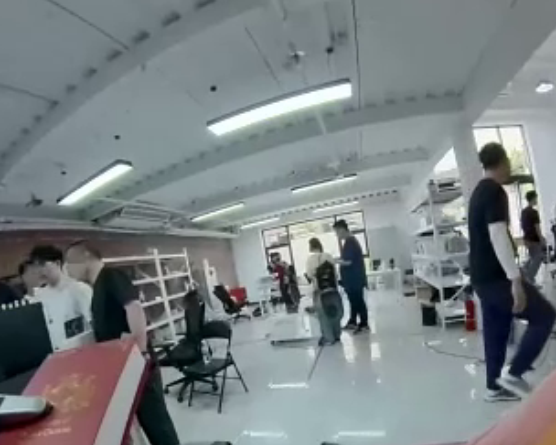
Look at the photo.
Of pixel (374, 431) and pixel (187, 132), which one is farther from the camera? Pixel (187, 132)
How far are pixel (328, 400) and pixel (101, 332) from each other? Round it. 1.9 m
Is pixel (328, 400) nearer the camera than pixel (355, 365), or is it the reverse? Pixel (328, 400)
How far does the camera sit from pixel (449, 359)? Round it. 2.3 m
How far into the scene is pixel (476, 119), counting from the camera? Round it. 3.1 m
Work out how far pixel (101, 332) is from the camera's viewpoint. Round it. 1.3 m
